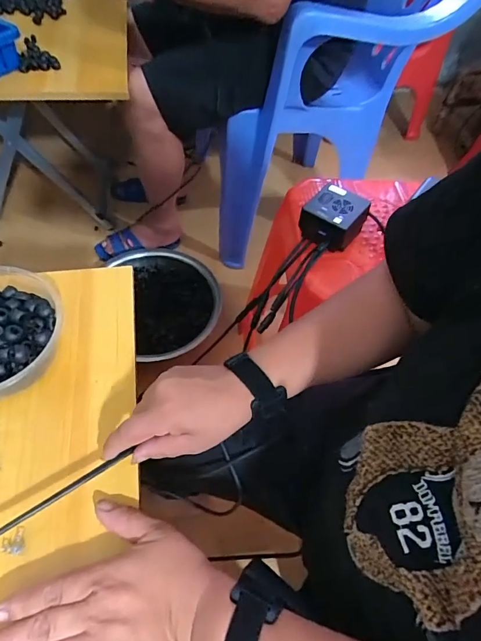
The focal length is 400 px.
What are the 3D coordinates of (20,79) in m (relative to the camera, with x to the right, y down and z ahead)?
(-0.354, -0.387, 0.641)

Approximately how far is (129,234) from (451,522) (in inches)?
36.76

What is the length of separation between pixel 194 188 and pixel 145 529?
3.129 feet

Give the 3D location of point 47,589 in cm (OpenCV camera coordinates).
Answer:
(-13.8, 19.3, 28.7)

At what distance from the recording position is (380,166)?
144.8 cm

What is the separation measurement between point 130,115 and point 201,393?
23.78 inches

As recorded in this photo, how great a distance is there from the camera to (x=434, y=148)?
4.699ft

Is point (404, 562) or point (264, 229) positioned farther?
point (264, 229)

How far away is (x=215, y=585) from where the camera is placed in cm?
29.1

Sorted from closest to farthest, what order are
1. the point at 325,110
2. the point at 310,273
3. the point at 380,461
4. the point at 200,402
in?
the point at 380,461
the point at 200,402
the point at 310,273
the point at 325,110

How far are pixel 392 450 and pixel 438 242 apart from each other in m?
0.279

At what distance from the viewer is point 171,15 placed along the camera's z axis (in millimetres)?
638

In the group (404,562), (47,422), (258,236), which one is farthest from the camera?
(258,236)

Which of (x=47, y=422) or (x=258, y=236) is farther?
(x=258, y=236)

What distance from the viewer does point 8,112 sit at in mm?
794

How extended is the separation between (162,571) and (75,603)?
6.2 cm

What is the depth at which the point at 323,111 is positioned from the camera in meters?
0.820

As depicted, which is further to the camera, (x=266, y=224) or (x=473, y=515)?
(x=266, y=224)

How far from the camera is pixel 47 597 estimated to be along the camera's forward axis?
0.285m

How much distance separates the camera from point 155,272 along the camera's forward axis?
3.183 feet

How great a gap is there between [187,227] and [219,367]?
0.817m

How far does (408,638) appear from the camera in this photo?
14.93 inches

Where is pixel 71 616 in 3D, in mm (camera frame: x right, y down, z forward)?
(-117, 206, 277)
